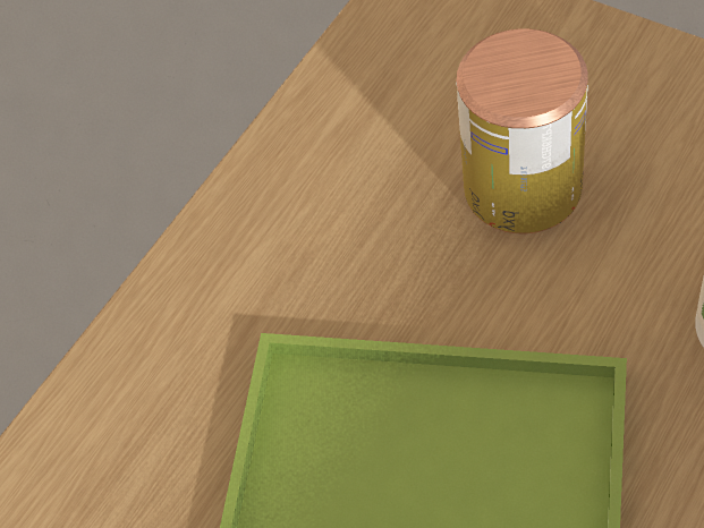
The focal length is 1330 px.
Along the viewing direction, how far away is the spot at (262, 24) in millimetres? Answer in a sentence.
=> Along the camera's viewing axis, the spot at (262, 24) is 2030 mm out.
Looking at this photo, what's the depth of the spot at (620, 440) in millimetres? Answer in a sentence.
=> The estimated depth of the spot at (620, 440) from the camera is 717 mm.
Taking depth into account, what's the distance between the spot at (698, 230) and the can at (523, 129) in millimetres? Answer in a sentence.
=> The can at (523, 129) lies at a distance from the spot at (698, 230) of about 149 mm.
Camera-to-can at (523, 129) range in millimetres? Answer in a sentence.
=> The can at (523, 129) is at a depth of 731 mm.
